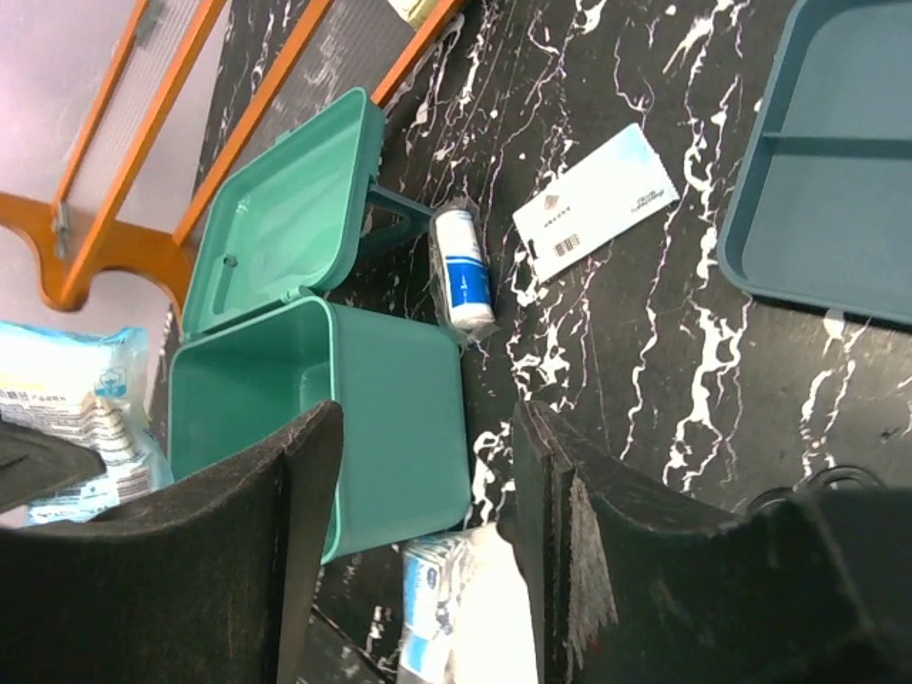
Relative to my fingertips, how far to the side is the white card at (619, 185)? 11.3 cm to the right.
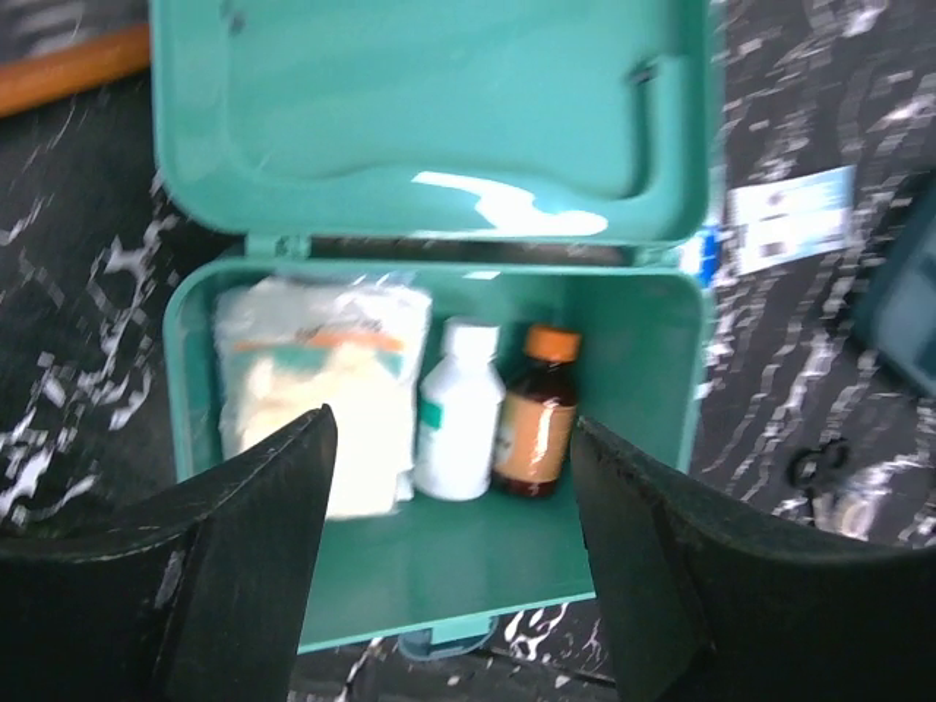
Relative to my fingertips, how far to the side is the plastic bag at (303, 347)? 6.7 cm to the left.
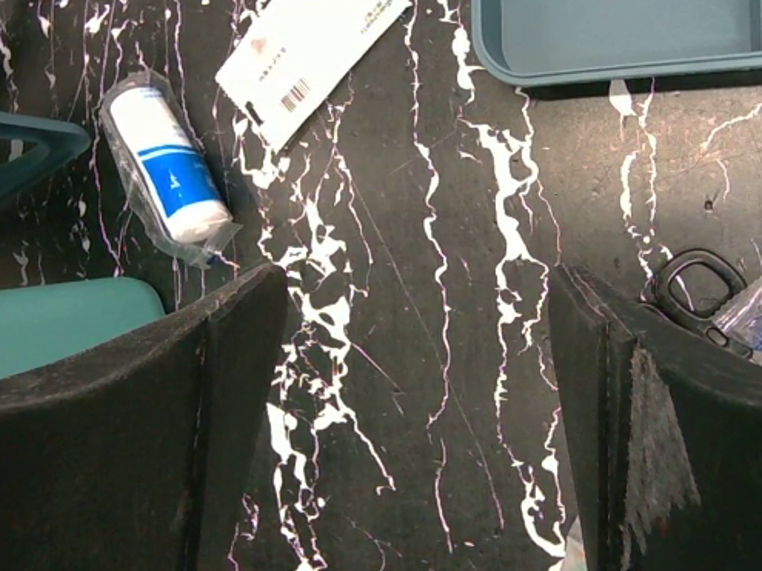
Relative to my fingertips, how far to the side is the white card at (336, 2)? 4.4 cm to the left.
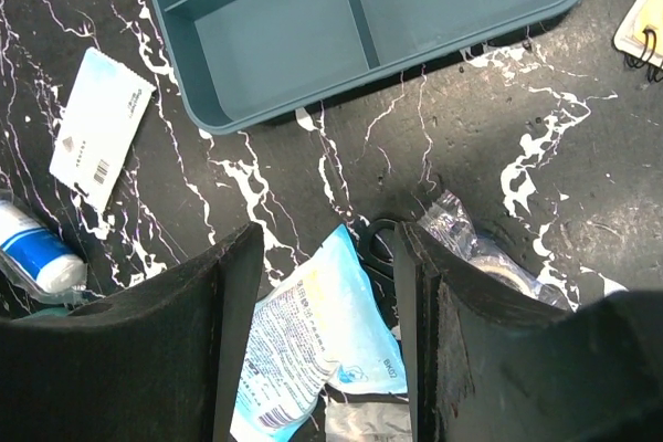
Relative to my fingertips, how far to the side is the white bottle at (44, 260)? 20.5 cm to the left.
